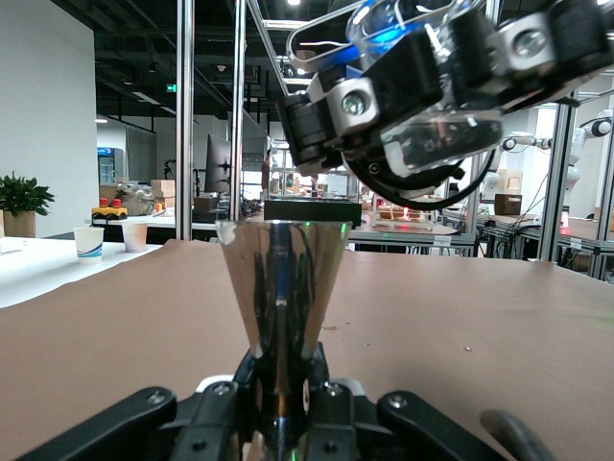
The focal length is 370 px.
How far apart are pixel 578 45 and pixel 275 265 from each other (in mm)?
178

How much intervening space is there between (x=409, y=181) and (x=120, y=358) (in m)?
0.37

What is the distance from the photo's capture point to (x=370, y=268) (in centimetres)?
94.8

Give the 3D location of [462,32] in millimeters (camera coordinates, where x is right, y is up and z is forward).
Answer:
(74, 98, 179)

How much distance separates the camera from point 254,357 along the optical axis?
0.423ft

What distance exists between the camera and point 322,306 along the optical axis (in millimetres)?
120

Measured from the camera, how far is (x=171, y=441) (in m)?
0.11

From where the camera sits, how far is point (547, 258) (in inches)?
45.97

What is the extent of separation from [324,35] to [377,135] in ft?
0.35

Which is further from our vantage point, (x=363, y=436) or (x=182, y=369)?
(x=182, y=369)

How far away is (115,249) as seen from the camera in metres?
1.08

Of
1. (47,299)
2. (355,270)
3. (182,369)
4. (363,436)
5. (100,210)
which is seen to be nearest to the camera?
(363,436)

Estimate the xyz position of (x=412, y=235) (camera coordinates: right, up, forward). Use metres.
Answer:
(0.496, -0.006, 1.808)

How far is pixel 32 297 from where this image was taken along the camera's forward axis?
2.066 ft

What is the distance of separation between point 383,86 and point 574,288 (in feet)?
2.89

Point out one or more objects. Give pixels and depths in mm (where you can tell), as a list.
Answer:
- glass (436,144)
- cone (283,279): 110 mm

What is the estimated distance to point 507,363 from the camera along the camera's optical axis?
1.490ft

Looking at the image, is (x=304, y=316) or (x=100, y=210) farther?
(x=100, y=210)
